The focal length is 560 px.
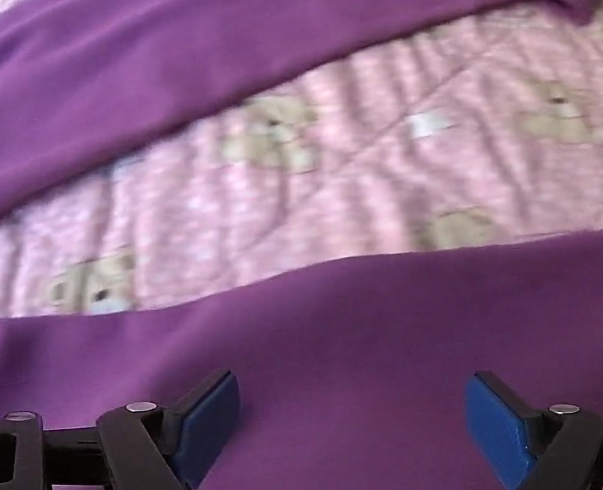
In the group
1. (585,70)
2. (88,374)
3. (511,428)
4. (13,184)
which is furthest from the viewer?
(585,70)

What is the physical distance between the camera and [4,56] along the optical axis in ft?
1.042

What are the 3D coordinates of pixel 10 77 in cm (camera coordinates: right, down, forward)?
(-18.4, -10.5, 30.5)

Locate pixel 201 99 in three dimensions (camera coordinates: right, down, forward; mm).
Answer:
(-54, -78, 288)

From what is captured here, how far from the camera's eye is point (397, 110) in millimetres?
284

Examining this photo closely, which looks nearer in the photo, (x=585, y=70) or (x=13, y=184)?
(x=13, y=184)

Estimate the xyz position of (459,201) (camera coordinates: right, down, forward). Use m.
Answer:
(0.073, -0.020, 0.251)

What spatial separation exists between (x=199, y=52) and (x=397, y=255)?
0.173m

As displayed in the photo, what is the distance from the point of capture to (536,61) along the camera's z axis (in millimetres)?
311

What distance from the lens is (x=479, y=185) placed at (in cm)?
25.7

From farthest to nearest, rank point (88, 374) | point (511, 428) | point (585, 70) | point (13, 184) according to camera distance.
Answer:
point (585, 70) → point (13, 184) → point (88, 374) → point (511, 428)

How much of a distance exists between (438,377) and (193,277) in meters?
0.108

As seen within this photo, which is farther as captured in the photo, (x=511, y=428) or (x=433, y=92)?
(x=433, y=92)

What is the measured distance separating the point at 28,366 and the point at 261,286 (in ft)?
0.345

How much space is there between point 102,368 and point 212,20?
22.4cm

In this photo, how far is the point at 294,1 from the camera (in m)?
0.339

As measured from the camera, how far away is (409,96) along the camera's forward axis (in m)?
0.290

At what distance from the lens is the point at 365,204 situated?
9.86 inches

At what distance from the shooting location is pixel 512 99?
291 millimetres

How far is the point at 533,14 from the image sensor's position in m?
0.339

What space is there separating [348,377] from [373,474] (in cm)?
3.8

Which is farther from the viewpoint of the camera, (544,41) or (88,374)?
(544,41)

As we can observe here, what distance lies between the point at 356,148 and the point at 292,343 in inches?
4.22
